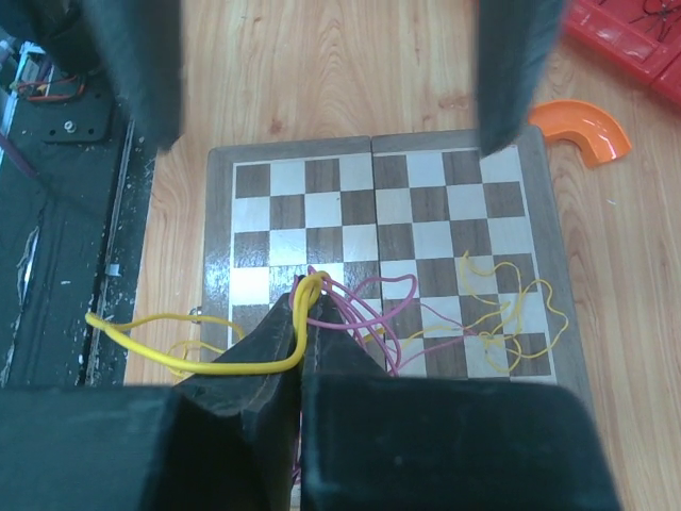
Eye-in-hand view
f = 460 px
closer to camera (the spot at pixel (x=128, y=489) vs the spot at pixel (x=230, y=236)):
the spot at pixel (x=128, y=489)
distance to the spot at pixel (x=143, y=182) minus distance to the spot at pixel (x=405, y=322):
79 millimetres
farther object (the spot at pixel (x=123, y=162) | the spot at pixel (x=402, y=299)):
the spot at pixel (x=123, y=162)
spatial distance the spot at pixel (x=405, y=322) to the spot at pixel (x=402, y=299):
17 millimetres
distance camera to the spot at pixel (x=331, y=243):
371 millimetres
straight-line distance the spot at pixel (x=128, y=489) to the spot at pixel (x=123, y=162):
464 millimetres
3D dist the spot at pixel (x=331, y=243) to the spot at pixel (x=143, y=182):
201 millimetres
